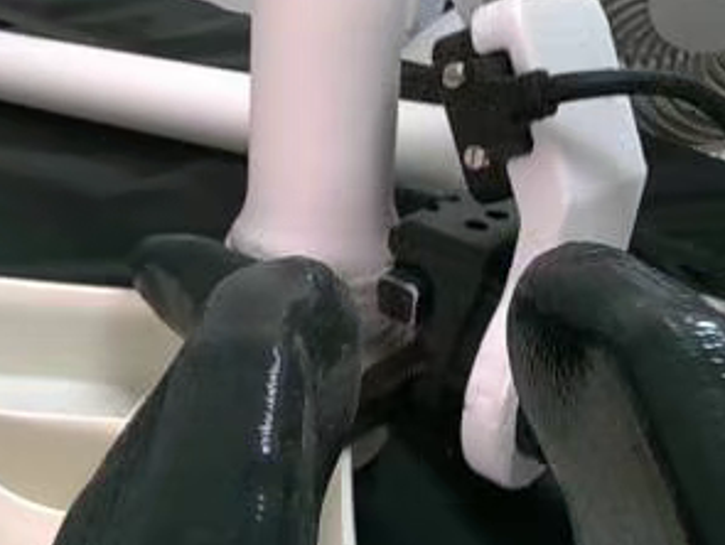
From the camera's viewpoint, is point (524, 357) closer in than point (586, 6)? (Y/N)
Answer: Y
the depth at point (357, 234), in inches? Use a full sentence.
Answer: From the viewpoint of this photo, point (357, 234) is 10.9in away.
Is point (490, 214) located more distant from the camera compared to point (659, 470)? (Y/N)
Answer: Y
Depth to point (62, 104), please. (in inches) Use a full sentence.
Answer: Point (62, 104) sits 17.0in from the camera.
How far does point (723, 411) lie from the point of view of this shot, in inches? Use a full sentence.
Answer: Measured from the camera, point (723, 411) is 2.6in away.
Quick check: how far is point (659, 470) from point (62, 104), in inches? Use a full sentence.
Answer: Point (659, 470) and point (62, 104) are 16.0in apart.
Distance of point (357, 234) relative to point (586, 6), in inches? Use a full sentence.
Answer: Taking depth into account, point (586, 6) and point (357, 234) are 3.6in apart.
